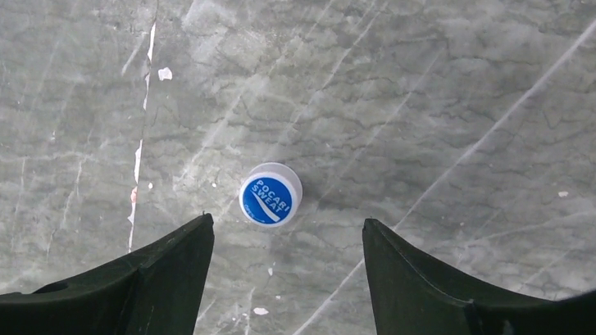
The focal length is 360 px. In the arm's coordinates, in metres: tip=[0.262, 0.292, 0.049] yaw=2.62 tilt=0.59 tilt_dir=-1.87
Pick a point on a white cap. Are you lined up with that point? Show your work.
White cap: at (270, 196)
Where the gripper would land: (295, 204)
Gap right in the picture ≈ -0.012 m
Gap up in the picture ≈ 0.003 m
Picture right, in the arm's axes = (cos(yaw), sin(yaw)) = (cos(2.62), sin(2.62)) = (-0.867, 0.498)
Picture up, in the arm's axes = (-sin(yaw), cos(yaw)) = (-0.498, -0.867)
Move = gap right × picture right + gap up × picture up = -0.012 × (-0.867, 0.498) + 0.003 × (-0.498, -0.867) = (0.009, -0.009) m
Goal = tip + move = (0.262, 0.292) + (0.009, -0.009) = (0.271, 0.283) m
Length of the move = √(0.009² + (-0.009)²) = 0.013 m
Lined up (within 0.02 m)? 0.013 < 0.02, so yes
